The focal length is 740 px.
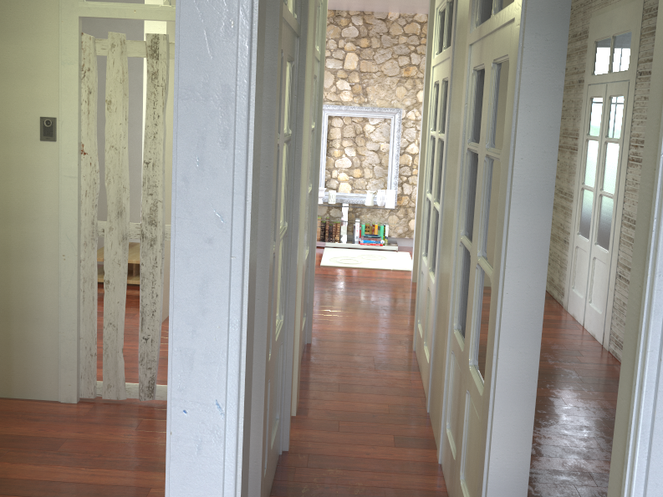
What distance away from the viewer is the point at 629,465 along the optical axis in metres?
1.31

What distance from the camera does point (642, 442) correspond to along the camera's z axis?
4.20 feet

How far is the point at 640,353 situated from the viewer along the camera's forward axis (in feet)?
4.17

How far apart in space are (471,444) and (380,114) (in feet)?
22.6

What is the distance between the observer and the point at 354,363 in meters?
5.22

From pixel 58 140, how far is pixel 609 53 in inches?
174

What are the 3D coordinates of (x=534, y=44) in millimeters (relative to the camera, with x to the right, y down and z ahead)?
(640, -642, 2299)

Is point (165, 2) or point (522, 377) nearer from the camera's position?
point (522, 377)

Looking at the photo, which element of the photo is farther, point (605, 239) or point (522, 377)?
point (605, 239)

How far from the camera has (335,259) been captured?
8702mm

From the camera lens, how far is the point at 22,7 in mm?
3934

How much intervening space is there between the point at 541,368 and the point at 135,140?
464 centimetres

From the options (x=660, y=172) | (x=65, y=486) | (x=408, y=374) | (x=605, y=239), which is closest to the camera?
(x=660, y=172)

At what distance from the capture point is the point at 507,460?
2557 millimetres

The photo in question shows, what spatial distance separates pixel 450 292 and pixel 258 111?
256 centimetres

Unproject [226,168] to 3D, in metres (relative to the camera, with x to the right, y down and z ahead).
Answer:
(-0.17, -0.13, 1.21)

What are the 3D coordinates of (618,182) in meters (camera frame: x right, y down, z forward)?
(2.21, -0.51, 5.69)

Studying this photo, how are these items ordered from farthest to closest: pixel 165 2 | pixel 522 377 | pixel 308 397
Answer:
1. pixel 308 397
2. pixel 165 2
3. pixel 522 377

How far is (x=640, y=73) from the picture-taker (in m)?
5.32

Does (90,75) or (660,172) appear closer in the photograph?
(660,172)

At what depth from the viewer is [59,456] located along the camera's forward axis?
12.1 ft

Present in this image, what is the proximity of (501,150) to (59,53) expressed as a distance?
2.56m

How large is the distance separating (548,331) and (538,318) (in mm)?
3980
